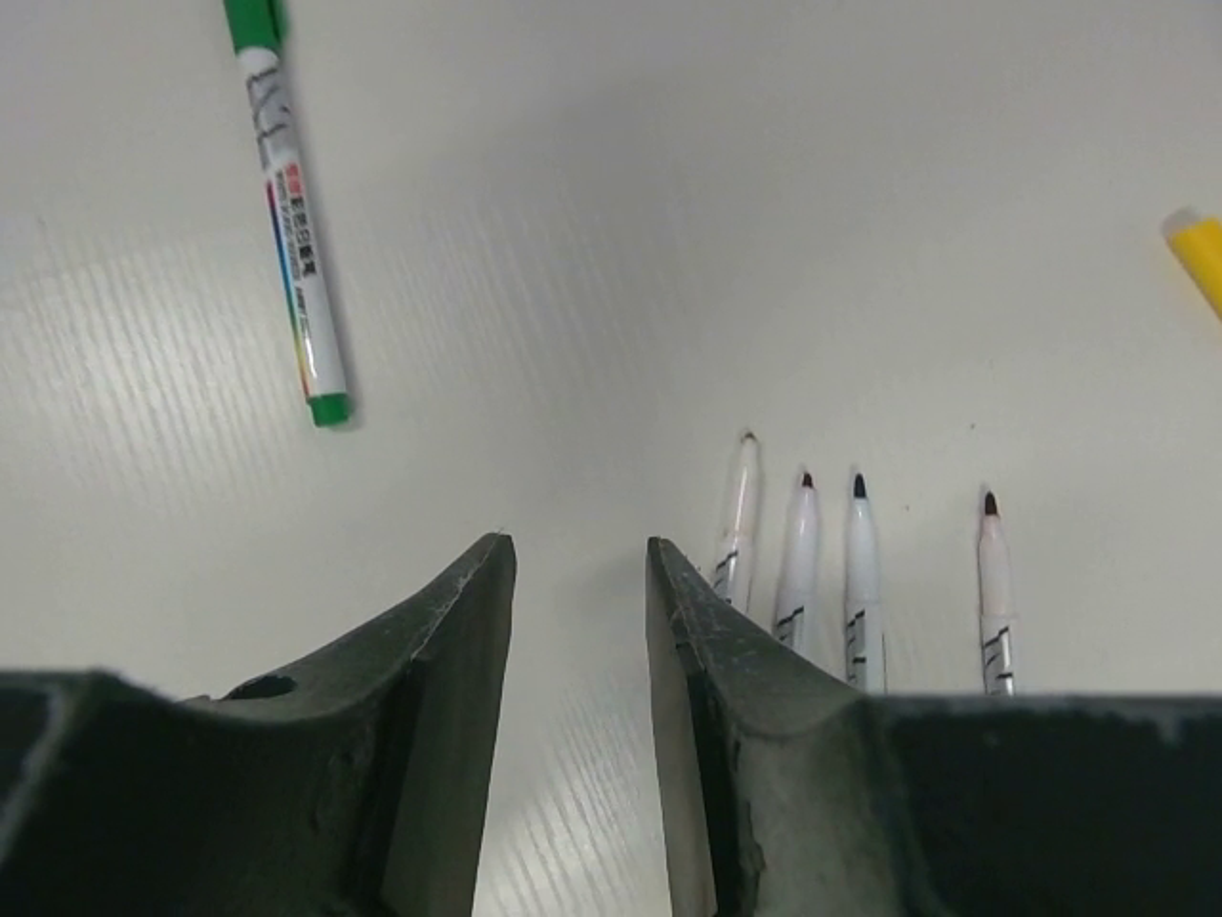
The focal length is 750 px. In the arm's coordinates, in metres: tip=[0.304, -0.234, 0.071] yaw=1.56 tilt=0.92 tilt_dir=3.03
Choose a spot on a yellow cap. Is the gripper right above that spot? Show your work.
Yellow cap: pixel (1194, 237)
Going straight down, the gripper lands at: (589, 540)
Gap right in the picture ≈ 0.181 m
Gap up in the picture ≈ 0.089 m
Picture right, in the arm's axes = (cos(yaw), sin(yaw)) = (cos(1.56), sin(1.56)) = (0.011, 1.000)
Picture up, in the arm's axes = (-sin(yaw), cos(yaw)) = (-1.000, 0.011)
Move = gap right · picture right + gap up · picture up = 0.181 · (0.011, 1.000) + 0.089 · (-1.000, 0.011) = (-0.087, 0.182) m
Goal = tip + move = (0.304, -0.234) + (-0.087, 0.182) = (0.217, -0.052) m
Length of the move = √((-0.087)² + 0.182²) = 0.202 m
Lined up (within 0.02 m)? 0.202 ≥ 0.02, so no
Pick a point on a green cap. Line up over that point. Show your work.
Green cap: pixel (329, 409)
Going straight down, the gripper lands at: (589, 540)
Gap right in the picture ≈ -0.069 m
Gap up in the picture ≈ 0.035 m
Picture right, in the arm's axes = (cos(yaw), sin(yaw)) = (cos(1.56), sin(1.56)) = (0.011, 1.000)
Picture up, in the arm's axes = (-sin(yaw), cos(yaw)) = (-1.000, 0.011)
Move = gap right · picture right + gap up · picture up = -0.069 · (0.011, 1.000) + 0.035 · (-1.000, 0.011) = (-0.036, -0.069) m
Goal = tip + move = (0.304, -0.234) + (-0.036, -0.069) = (0.268, -0.303) m
Length of the move = √((-0.036)² + (-0.069)²) = 0.078 m
Lined up before moving (within 0.02 m)? 0.078 ≥ 0.02, so no
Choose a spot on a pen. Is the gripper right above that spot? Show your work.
Pen: pixel (308, 316)
Going straight down, the gripper lands at: (589, 540)
Gap right in the picture ≈ -0.075 m
Gap up in the picture ≈ 0.060 m
Picture right, in the arm's axes = (cos(yaw), sin(yaw)) = (cos(1.56), sin(1.56)) = (0.011, 1.000)
Picture up, in the arm's axes = (-sin(yaw), cos(yaw)) = (-1.000, 0.011)
Move = gap right · picture right + gap up · picture up = -0.075 · (0.011, 1.000) + 0.060 · (-1.000, 0.011) = (-0.061, -0.074) m
Goal = tip + move = (0.304, -0.234) + (-0.061, -0.074) = (0.243, -0.308) m
Length of the move = √((-0.061)² + (-0.074)²) = 0.096 m
Lined up (within 0.02 m)? 0.096 ≥ 0.02, so no
